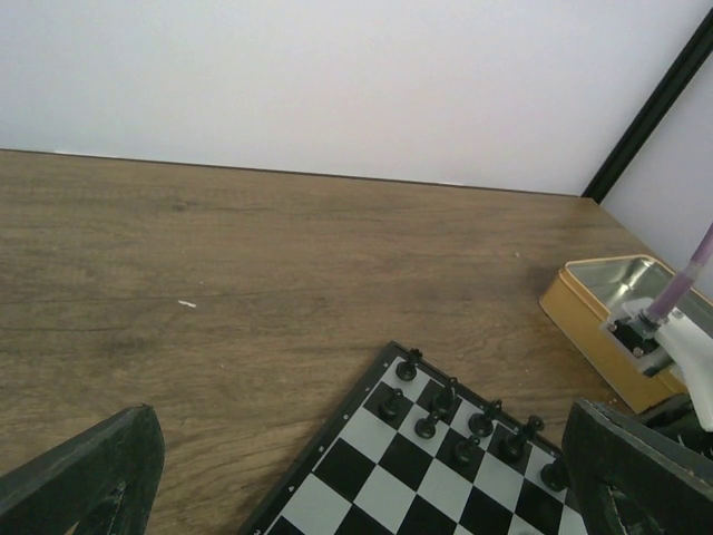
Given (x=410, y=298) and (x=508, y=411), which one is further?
(x=410, y=298)

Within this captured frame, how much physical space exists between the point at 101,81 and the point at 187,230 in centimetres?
20.3

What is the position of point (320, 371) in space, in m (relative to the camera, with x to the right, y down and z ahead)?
(-0.034, 0.083, 0.363)

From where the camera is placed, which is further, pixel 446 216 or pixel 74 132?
pixel 446 216

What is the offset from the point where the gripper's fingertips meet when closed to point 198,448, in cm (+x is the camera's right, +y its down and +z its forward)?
(-10.9, 8.4, 19.4)

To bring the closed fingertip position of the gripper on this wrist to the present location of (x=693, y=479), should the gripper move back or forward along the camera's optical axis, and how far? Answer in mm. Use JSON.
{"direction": "back", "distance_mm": 35}

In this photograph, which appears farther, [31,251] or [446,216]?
[446,216]

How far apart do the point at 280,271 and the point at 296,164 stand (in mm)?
244

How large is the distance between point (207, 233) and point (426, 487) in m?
0.32

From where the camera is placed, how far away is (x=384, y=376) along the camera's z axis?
35.7cm

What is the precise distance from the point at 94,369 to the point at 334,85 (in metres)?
0.43

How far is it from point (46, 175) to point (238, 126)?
22.3 centimetres

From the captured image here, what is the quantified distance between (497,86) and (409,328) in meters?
0.43

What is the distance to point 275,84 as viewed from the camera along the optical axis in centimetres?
54.2

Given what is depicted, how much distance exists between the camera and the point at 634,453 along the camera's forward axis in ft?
0.23

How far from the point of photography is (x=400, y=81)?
0.59 meters

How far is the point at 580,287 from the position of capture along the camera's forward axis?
1.535 feet

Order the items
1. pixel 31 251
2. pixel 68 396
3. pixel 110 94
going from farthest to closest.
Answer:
pixel 110 94, pixel 31 251, pixel 68 396

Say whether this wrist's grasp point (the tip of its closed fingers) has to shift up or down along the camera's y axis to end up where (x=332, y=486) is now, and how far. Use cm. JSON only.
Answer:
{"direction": "down", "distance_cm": 10.3}

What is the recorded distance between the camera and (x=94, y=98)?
490 mm

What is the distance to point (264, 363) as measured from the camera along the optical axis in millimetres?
353

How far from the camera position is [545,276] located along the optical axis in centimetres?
57.1

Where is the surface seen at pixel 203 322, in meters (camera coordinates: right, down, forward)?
(-0.133, 0.043, 0.368)

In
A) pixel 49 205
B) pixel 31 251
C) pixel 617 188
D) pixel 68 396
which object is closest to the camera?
pixel 68 396

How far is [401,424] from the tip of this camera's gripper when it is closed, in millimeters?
247

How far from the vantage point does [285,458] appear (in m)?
0.30

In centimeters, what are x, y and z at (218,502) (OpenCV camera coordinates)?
(-8.8, 14.3, 26.8)
